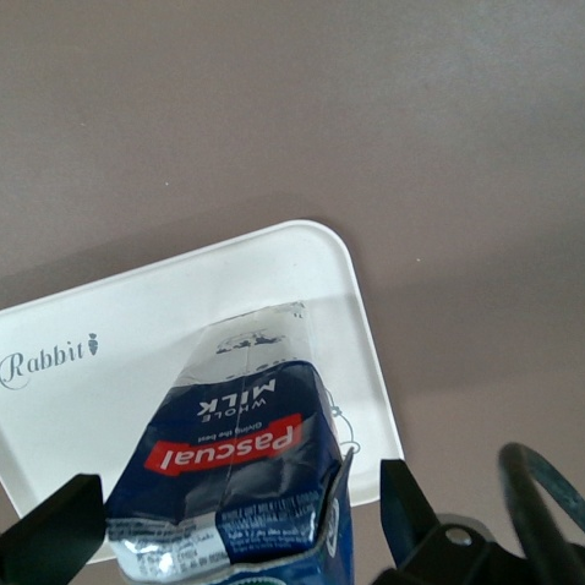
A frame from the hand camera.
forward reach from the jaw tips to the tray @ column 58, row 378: 17.9 centimeters
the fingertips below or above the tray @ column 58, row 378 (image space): below
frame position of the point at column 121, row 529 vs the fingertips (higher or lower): lower
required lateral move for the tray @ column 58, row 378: left
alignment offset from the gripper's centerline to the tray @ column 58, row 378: left by 14.3 centimeters and down by 2.1 centimeters
